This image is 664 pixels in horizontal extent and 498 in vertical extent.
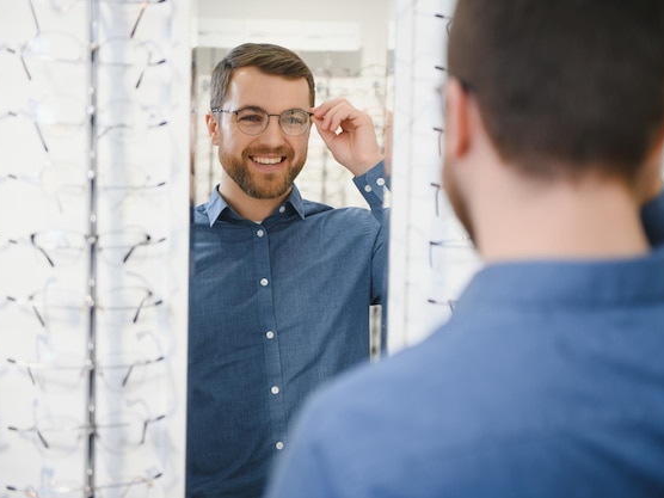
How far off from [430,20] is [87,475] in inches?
30.4

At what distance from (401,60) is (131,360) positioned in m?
0.54

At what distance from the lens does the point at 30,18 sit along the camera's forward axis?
3.22ft

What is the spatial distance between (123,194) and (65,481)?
15.6 inches

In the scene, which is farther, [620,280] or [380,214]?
[380,214]

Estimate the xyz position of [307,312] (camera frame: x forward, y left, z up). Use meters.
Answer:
(1.12, 0.04, -0.09)

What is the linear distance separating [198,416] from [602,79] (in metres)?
0.78

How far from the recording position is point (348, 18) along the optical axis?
103 centimetres

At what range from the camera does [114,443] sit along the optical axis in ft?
3.37

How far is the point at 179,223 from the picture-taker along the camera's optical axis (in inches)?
39.5

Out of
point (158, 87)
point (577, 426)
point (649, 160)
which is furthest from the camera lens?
point (158, 87)

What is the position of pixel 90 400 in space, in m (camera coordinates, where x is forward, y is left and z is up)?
(1.02, 0.32, -0.20)

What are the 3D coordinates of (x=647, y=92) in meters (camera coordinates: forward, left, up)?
(0.45, -0.19, 0.09)

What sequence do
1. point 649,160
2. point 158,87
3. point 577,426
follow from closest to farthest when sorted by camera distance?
1. point 577,426
2. point 649,160
3. point 158,87

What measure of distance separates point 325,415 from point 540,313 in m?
0.14

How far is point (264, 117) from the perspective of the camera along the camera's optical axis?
3.55 ft

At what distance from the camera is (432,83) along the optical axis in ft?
3.38

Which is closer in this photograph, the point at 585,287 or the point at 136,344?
the point at 585,287

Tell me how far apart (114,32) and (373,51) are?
345 millimetres

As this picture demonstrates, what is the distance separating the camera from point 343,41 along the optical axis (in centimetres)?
103

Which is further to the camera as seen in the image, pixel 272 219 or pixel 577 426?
pixel 272 219

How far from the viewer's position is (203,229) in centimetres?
107

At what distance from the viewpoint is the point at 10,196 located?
1.00 m
